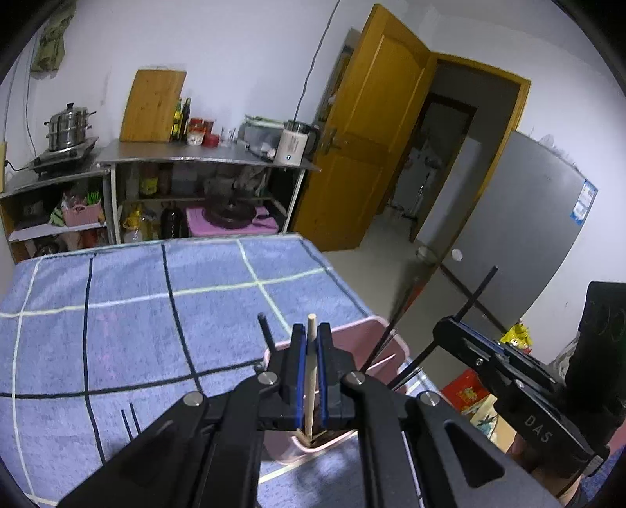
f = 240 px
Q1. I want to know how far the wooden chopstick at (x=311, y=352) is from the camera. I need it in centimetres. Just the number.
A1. 11.3

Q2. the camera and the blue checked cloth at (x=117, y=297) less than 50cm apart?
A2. yes

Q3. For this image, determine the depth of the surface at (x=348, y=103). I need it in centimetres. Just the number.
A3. 118.0

